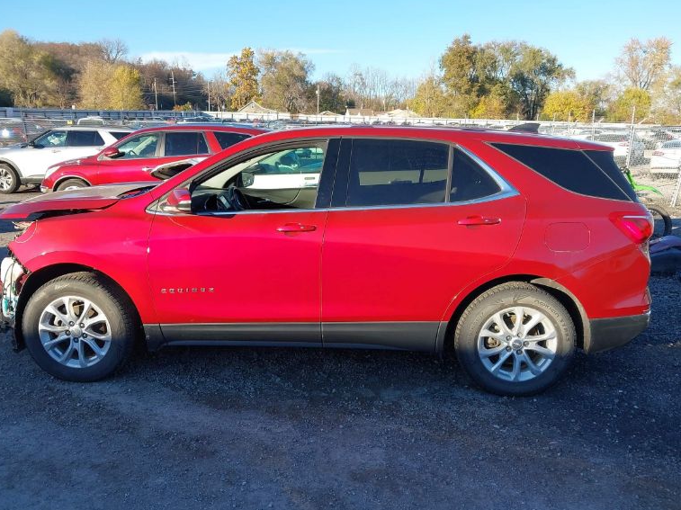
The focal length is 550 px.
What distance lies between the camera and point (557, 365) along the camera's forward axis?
3.91 metres

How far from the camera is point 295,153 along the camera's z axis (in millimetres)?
5626

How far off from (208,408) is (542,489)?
2.14 meters

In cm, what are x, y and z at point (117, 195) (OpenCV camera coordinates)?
(-178, -47, 437)

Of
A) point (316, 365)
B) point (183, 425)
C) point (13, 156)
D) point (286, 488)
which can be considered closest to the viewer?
point (286, 488)

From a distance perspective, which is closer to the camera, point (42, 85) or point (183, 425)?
point (183, 425)

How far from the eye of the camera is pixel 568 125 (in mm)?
24383

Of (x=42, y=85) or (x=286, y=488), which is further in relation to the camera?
(x=42, y=85)

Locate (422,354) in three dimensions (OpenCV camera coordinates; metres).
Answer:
(0.69, 0.85, 4.72)

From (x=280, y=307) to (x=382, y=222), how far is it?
0.93m

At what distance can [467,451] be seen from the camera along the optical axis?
3.34m

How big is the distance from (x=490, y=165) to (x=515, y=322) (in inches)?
43.5

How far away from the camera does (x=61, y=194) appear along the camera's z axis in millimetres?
4537

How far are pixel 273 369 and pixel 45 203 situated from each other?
214 cm

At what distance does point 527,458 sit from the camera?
10.8 ft

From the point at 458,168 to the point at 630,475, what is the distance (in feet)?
7.02

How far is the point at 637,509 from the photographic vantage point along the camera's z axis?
9.39 ft

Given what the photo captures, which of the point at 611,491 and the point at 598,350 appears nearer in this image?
the point at 611,491

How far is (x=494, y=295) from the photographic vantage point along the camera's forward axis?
12.6ft

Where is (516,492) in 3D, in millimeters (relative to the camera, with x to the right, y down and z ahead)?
(937, 1264, 2968)

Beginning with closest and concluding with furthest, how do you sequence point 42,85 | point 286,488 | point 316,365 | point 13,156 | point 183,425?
point 286,488
point 183,425
point 316,365
point 13,156
point 42,85

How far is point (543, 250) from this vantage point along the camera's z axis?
3.75 m

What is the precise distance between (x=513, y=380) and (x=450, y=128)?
1.89 meters
